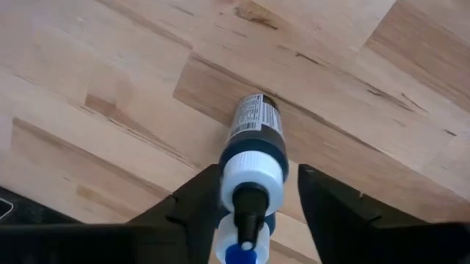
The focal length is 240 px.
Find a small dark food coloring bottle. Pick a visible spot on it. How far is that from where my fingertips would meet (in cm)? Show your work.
Where the fingertips would meet: pixel (259, 173), depth ≈ 10.9 cm
Small dark food coloring bottle: pixel (253, 163), depth ≈ 9.7 cm
Forward = object depth - fingertip depth = 9.7 - 10.9 = -1.2 cm
Right of the fingertips ≈ -0.4 cm
Down from the fingertips ≈ -0.6 cm
Total distance = √(forward² + right² + down²) = √((-1.2)² + (-0.4)² + (-0.6)²) = 1.4 cm
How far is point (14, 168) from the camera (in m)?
0.232
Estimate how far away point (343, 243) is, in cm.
6.8
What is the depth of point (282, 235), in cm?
23.1
